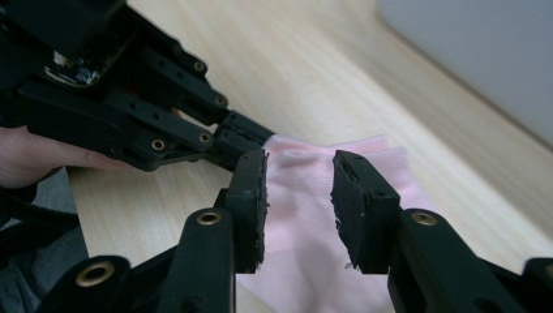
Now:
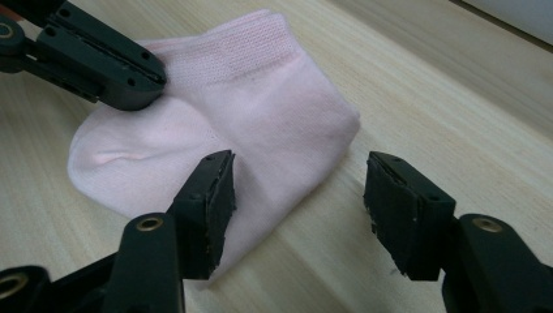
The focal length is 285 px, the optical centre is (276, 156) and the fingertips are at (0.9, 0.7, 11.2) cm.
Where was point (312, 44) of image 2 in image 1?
[418, 182]
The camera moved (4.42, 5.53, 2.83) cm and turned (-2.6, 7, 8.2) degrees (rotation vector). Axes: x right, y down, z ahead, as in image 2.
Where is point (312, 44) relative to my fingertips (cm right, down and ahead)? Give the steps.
Match in image 1: (418, 182)
Lens distortion: small
With the camera's turn undone = (418, 182) rotated by (2.6, -7, -8.2) degrees = (378, 151)
Shift in y = 151 - 44 = 107 px
Pixels from centre = 151 - 156 = -5 px
Depth = (focal length * move down - pixels from centre * move ahead) / shift = (285 * 5.53 - (-5) * 2.83) / 107 = (1576.05 - (-14.15)) / 107 = 1590.2 / 107 = 14.9 cm
Right of the camera = (x - centre x) * depth / focal length = (312 - 276) * 14.9 / 285 = 1.9 cm
Down from the camera = (y - centre y) * depth / focal length = (44 - 156) * 14.9 / 285 = -5.9 cm
From the fingertips = (right, down, depth) - fingertips = (1.9, -5.9, 14.9) - (0.9, 0.7, 11.2) = (1.0, -6.6, 3.7) cm
Between the fingers? no
